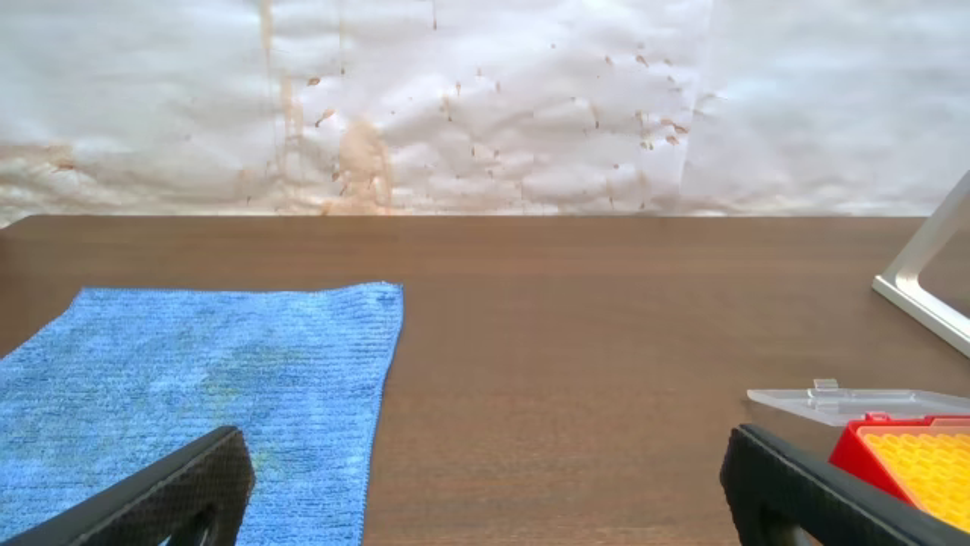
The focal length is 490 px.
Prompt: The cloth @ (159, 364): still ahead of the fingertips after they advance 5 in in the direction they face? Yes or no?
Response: Yes

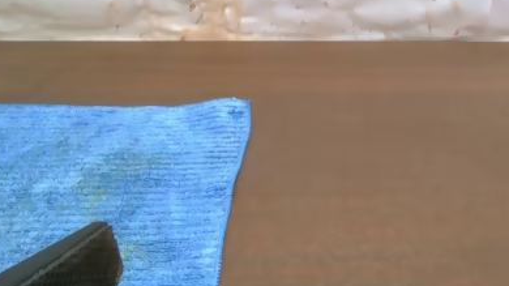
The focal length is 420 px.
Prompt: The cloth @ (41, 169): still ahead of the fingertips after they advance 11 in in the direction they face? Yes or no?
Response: No

